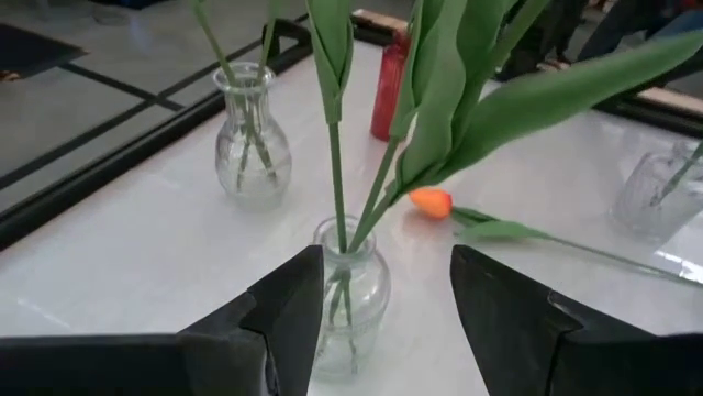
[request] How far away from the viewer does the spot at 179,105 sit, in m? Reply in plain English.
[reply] The depth of the spot at 179,105 is 1.962 m.
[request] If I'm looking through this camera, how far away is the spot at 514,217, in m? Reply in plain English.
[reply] The camera sees the spot at 514,217 at a depth of 0.404 m.
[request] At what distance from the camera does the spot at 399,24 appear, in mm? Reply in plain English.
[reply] From the lens, the spot at 399,24 is about 801 mm away.
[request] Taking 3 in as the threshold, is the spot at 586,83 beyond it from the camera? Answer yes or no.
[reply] Yes
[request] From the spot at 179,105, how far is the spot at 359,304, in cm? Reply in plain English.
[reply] Taking depth into account, the spot at 179,105 and the spot at 359,304 are 209.5 cm apart.
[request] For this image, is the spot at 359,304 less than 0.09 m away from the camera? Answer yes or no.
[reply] No
